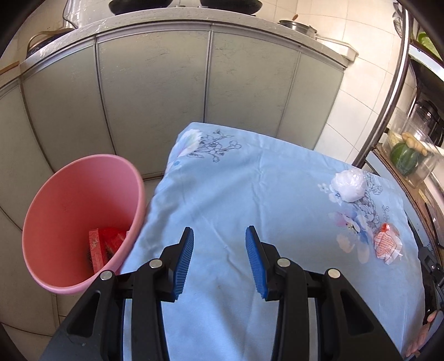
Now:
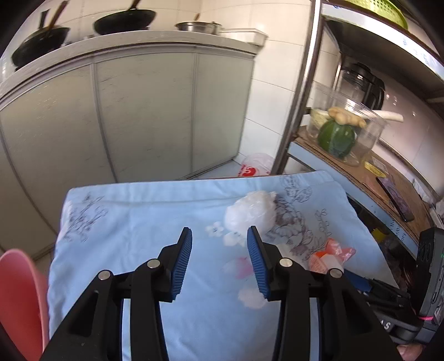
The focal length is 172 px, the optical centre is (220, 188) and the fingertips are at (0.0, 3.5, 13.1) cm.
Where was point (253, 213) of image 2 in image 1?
[355, 180]
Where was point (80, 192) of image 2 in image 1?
[208, 126]
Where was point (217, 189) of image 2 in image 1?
[324, 162]
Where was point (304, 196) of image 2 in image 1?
[377, 190]
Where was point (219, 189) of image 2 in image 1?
[325, 163]
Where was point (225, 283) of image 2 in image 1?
[329, 225]
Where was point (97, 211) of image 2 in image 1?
[231, 144]
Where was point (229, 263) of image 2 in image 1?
[332, 213]
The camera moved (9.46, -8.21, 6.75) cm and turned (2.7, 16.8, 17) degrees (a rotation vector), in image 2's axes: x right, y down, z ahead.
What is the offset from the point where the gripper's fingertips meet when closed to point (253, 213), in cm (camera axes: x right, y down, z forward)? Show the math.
Match in image 1: (355, 180)
Lens distortion: too large to triangulate
Depth: about 19.2 cm
Right of the camera = (x - centre x) * depth / focal length = (253 - 220) * 19.2 / 172 = 3.7 cm
Down from the camera = (y - centre y) * depth / focal length = (213 - 188) * 19.2 / 172 = 2.8 cm
From the fingertips = (right, down, depth) - fingertips = (3.7, 2.8, 19.2) - (0.0, 3.5, 13.1) = (3.7, -0.7, 6.1) cm
Between the fingers? no
